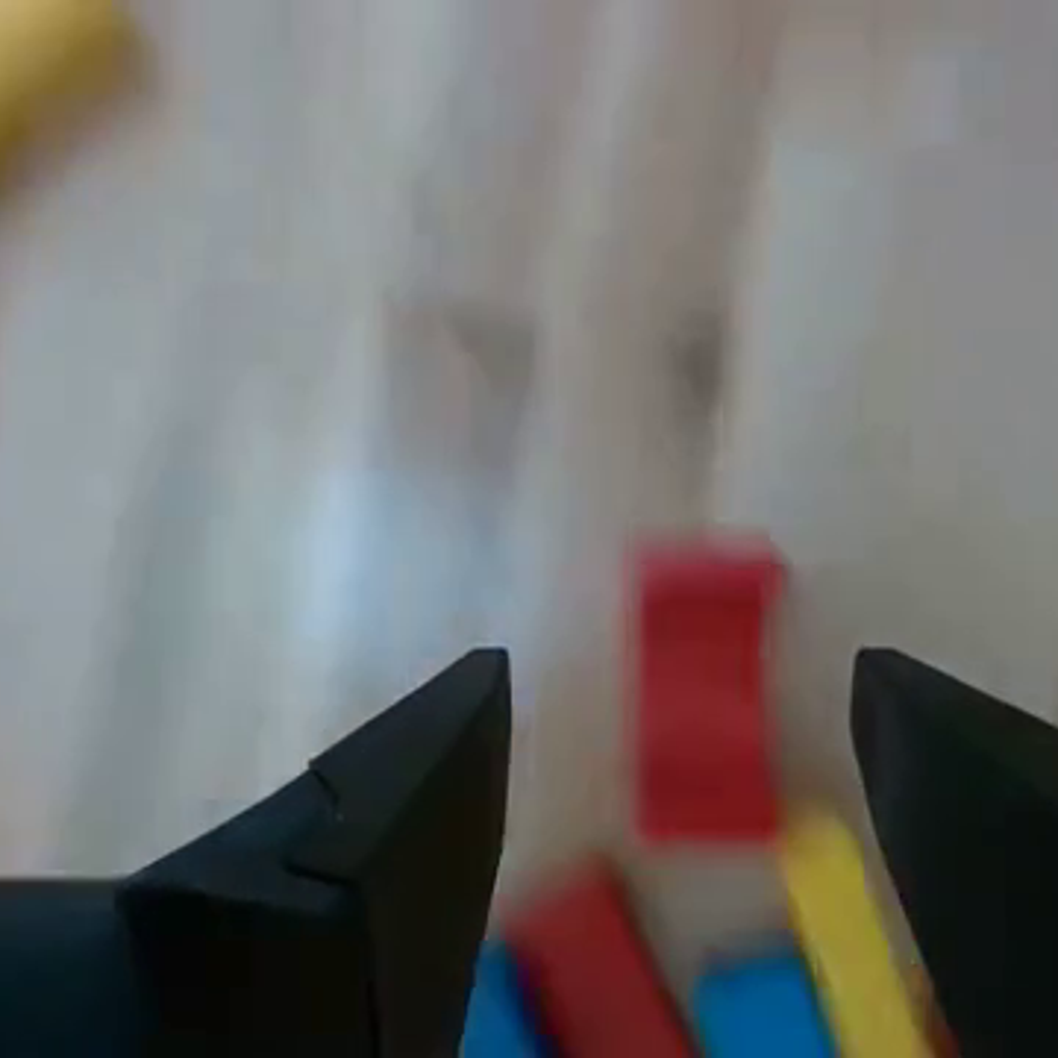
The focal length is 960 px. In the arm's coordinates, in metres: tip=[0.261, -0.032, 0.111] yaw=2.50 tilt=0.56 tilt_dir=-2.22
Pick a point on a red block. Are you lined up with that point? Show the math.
Red block: pixel (706, 692)
Where the gripper would land: (638, 724)
Offset right in the picture ≈ 0.015 m
Offset up in the picture ≈ 0.006 m
Picture right, in the arm's axes = (cos(yaw), sin(yaw)) = (cos(2.50), sin(2.50)) = (-0.801, 0.598)
Picture up, in the arm's axes = (-sin(yaw), cos(yaw)) = (-0.598, -0.801)
Move = offset right × picture right + offset up × picture up = 0.015 × (-0.801, 0.598) + 0.006 × (-0.598, -0.801) = (-0.016, 0.004) m
New position = tip + move = (0.261, -0.032) + (-0.016, 0.004) = (0.245, -0.028) m
Distance to move = √((-0.016)² + 0.004²) = 0.016 m
Lined up (within 0.02 m)? 0.016 < 0.02, so yes
